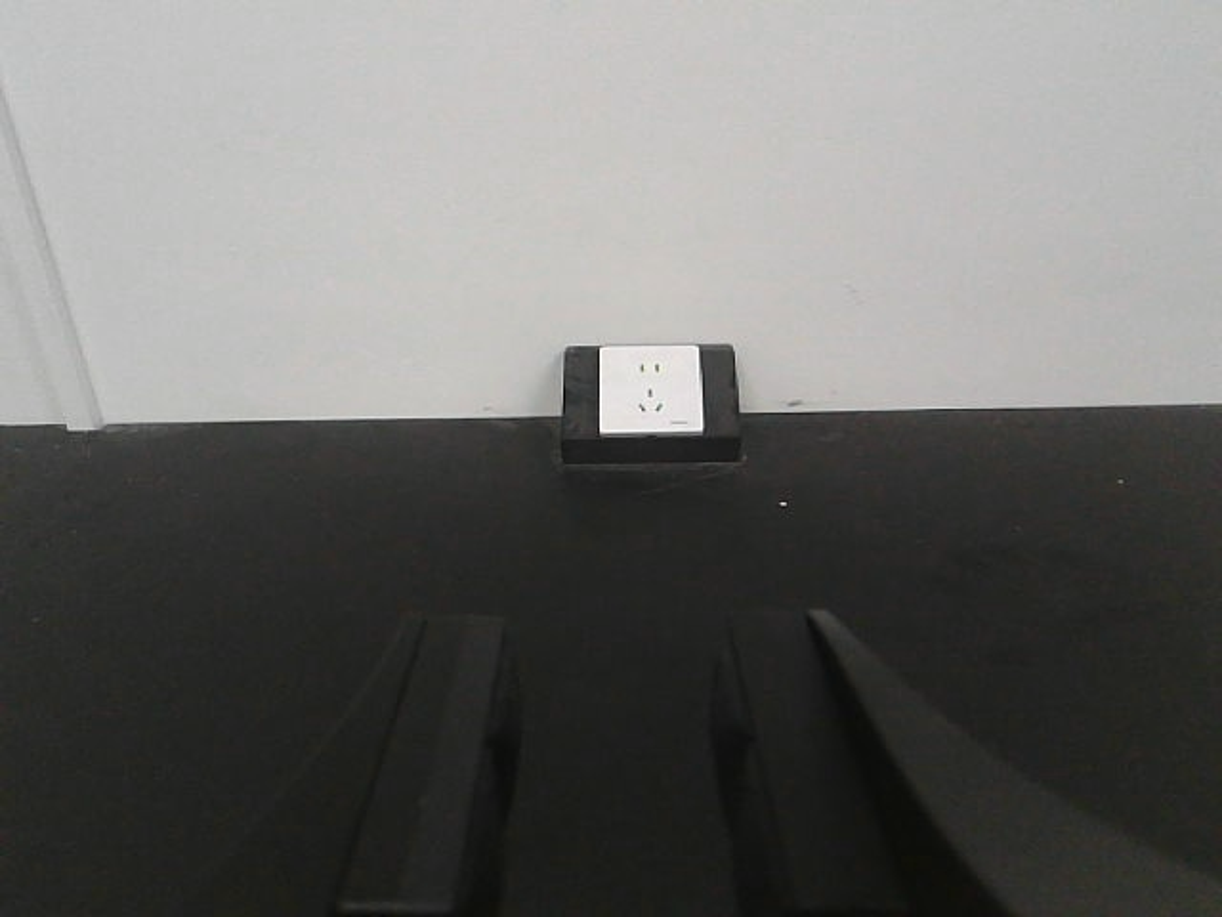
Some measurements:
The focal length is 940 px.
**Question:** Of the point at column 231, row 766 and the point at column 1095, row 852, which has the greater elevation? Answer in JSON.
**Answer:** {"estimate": "point at column 1095, row 852"}

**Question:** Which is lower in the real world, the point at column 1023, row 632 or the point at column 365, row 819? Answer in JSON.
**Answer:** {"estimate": "point at column 1023, row 632"}

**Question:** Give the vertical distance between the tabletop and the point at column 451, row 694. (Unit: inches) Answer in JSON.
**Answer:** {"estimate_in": 12.1}

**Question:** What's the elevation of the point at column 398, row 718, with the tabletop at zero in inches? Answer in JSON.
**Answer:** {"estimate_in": 12.2}

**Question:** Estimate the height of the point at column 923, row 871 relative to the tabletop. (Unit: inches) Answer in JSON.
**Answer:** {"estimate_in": 12.3}

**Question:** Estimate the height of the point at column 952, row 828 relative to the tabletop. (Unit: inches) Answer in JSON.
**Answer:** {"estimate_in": 12.5}

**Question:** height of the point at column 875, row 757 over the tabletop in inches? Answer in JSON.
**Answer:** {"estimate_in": 12.3}

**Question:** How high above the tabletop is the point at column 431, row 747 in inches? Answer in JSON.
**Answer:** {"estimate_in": 12.2}

